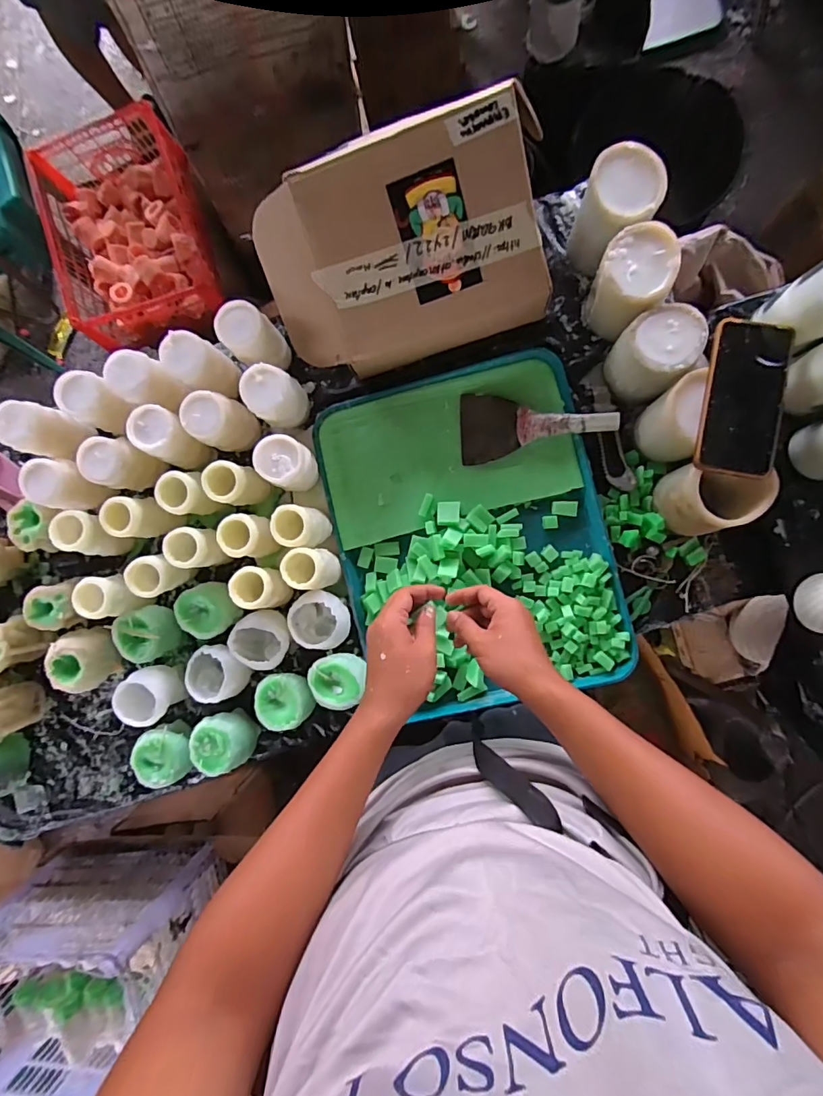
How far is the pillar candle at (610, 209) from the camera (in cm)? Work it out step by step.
Endpoints: (640, 143), (591, 275)
Actual size: about 17.1 cm
Apparent size = sqrt((640 - 591)^2 + (275 - 143)^2) = 141 px
Focal length: about 480 px
Depth = focal length * actual size / apparent size = 480 * 17.1 / 141 = 58.2 cm
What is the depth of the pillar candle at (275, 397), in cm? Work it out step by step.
Endpoints: (243, 371), (306, 421)
Actual size: about 10.3 cm
Apparent size = sqrt((306 - 243)^2 + (421 - 371)^2) = 80 px
Depth = focal length * actual size / apparent size = 480 * 10.3 / 80 = 61.8 cm
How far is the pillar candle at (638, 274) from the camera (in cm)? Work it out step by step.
Endpoints: (658, 221), (609, 341)
Actual size: about 15.5 cm
Apparent size = sqrt((658 - 609)^2 + (341 - 221)^2) = 130 px
Depth = focal length * actual size / apparent size = 480 * 15.5 / 130 = 57.2 cm
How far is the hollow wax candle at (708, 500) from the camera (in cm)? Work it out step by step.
Endpoints: (653, 491), (774, 501)
Actual size: about 13.9 cm
Apparent size = sqrt((774 - 653)^2 + (501 - 491)^2) = 121 px
Depth = focal length * actual size / apparent size = 480 * 13.9 / 121 = 55.1 cm
